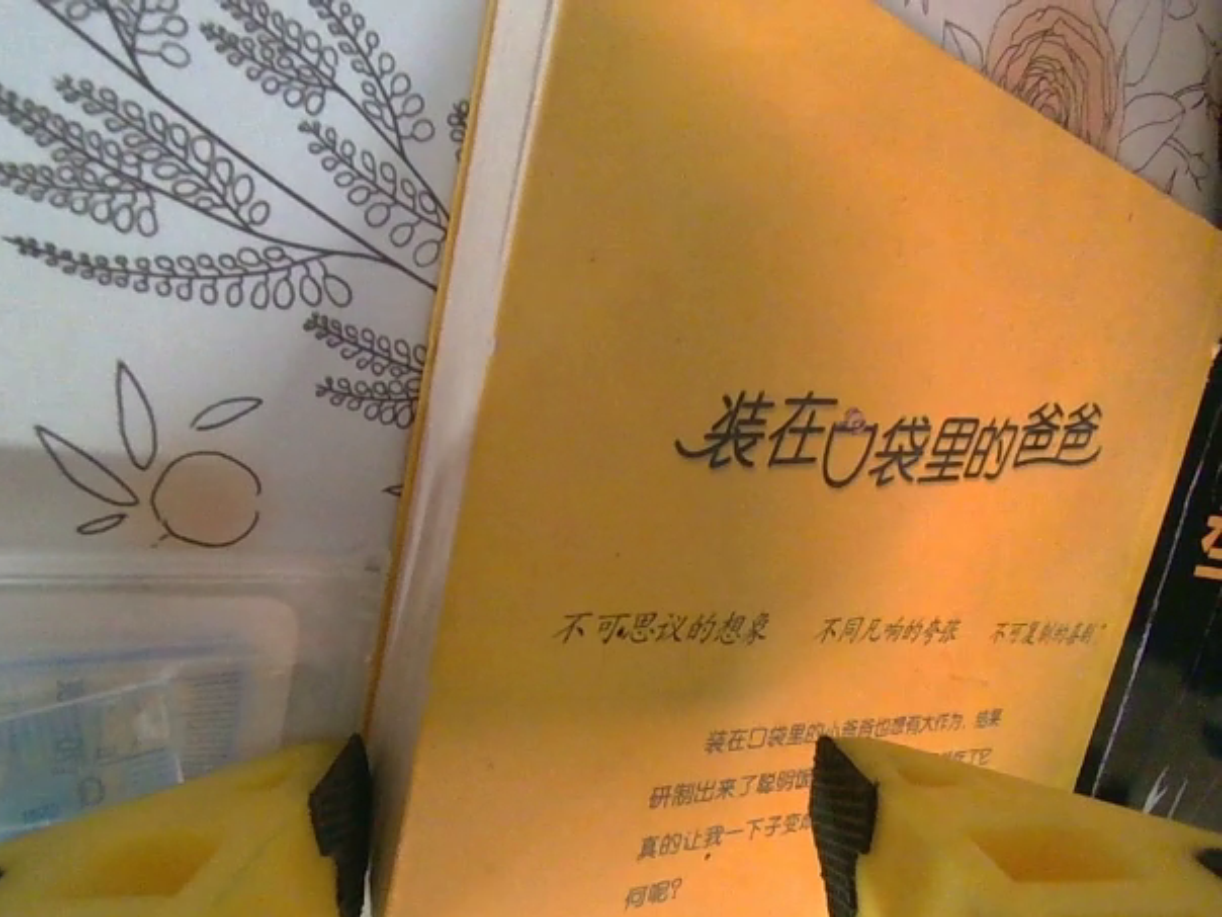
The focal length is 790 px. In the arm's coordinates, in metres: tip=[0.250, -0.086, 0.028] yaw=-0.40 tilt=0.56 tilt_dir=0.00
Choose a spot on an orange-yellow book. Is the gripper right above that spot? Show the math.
Orange-yellow book: at (810, 399)
Spot straight below the gripper: (591, 770)
Gap right in the picture ≈ 0.032 m
Gap up in the picture ≈ 0.043 m
Picture right, in the arm's axes = (cos(yaw), sin(yaw)) = (cos(-0.40), sin(-0.40)) = (0.921, -0.389)
Picture up, in the arm's axes = (-sin(yaw), cos(yaw)) = (0.389, 0.921)
Move = gap right × picture right + gap up × picture up = 0.032 × (0.921, -0.389) + 0.043 × (0.389, 0.921) = (0.046, 0.027) m
Goal = tip + move = (0.250, -0.086) + (0.046, 0.027) = (0.296, -0.059) m
Length of the move = √(0.046² + 0.027²) = 0.053 m
Lined up (within 0.02 m)? 0.053 ≥ 0.02, so no
